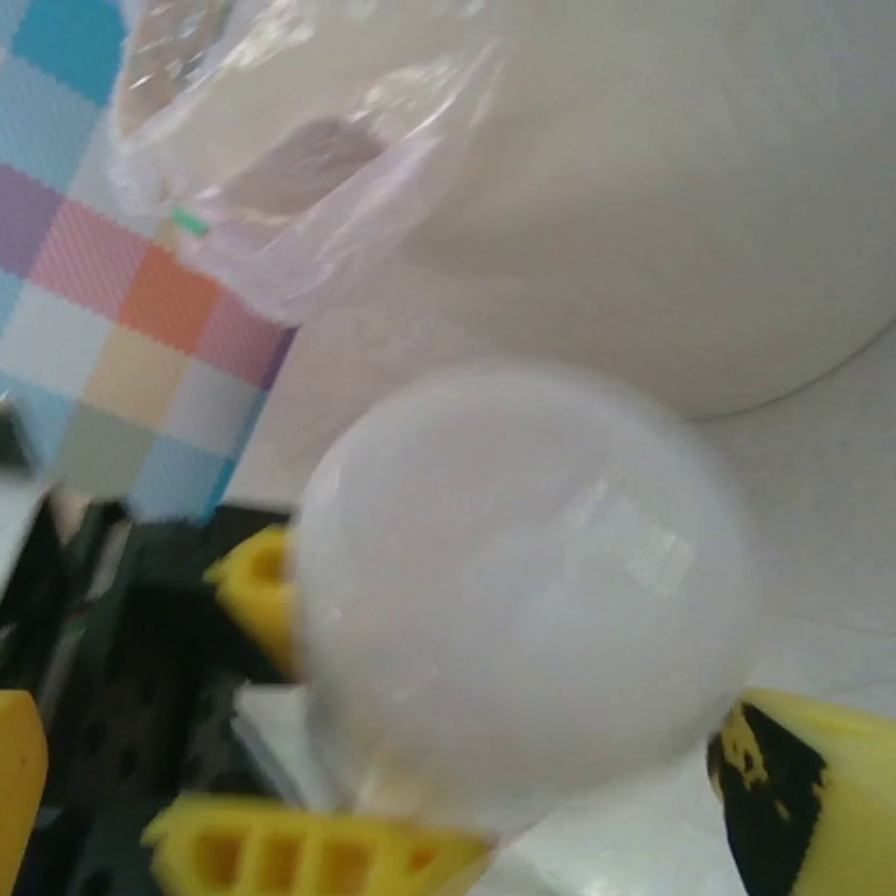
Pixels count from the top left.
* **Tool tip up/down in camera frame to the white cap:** Up.
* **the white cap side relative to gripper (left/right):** Right.
